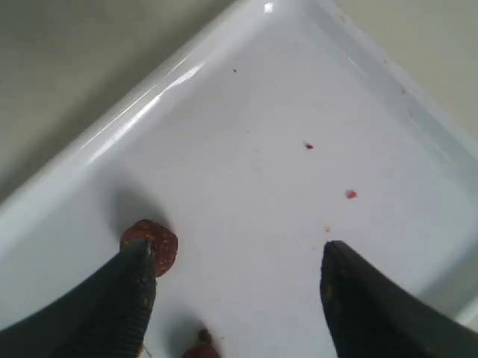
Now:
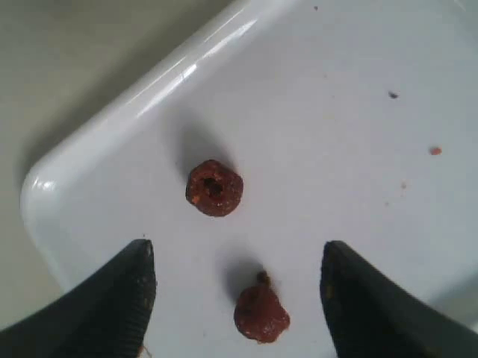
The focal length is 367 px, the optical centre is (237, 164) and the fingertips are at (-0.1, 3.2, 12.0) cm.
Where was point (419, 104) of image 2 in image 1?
[331, 153]
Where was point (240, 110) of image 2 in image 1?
[172, 168]
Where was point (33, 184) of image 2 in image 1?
out of view
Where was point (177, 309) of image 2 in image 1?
out of view
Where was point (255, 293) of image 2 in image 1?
[196, 353]
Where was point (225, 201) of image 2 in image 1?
[159, 261]
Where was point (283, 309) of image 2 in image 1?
out of view
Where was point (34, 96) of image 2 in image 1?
out of view
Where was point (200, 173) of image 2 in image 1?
[133, 233]
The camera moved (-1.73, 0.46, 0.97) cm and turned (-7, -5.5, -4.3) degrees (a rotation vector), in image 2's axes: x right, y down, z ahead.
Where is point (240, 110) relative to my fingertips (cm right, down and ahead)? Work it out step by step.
In image 1: (172, 168)
Lens distortion: small
With the camera's turn undone = (172, 168) rotated by (7, 5.5, 4.3) degrees = (209, 120)
Disparity in x = 209 − 240 = -31 px
Pixels from centre = 209 − 237 = -28 px
Depth = (focal length × move right − pixels from centre × move ahead) / disparity = (367 × (-1.73) − (-28) × 0.97) / (-31) = (-634.91 − (-27.16)) / (-31) = -607.75 / (-31) = 19.6 cm
Right of the camera = (x − centre x) × depth / focal length = (240 − 237) × 19.6 / 367 = 0.2 cm
Down from the camera = (y − centre y) × depth / focal length = (110 − 164) × 19.6 / 367 = -2.9 cm
From the fingertips = (right, down, depth) − fingertips = (0.2, -2.9, 19.6) − (-0.1, 3.2, 12.0) = (0.3, -6.1, 7.6) cm
Would closing now pinch that exact spot? no
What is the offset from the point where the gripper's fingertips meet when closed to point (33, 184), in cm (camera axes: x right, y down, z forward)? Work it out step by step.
In image 1: out of view, so can't triangulate
Estimated depth ≈ 20.8 cm
Right of the camera ≈ -11.4 cm
Down from the camera ≈ 1.1 cm
From the fingertips = (right, down, depth) − fingertips = (-11.4, 1.1, 20.8) − (-0.1, 3.2, 12.0) = (-11.3, -2.1, 8.8) cm
Would closing now pinch that exact spot? no
